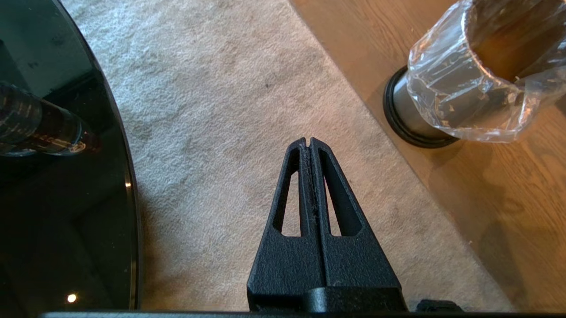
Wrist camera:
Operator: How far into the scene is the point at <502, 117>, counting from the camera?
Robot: 430 mm.
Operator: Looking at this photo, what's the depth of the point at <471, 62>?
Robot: 437 mm.
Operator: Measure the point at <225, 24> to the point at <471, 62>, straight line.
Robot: 596 mm.
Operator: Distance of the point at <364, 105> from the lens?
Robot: 746 mm.
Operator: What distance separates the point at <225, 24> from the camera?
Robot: 774 mm.
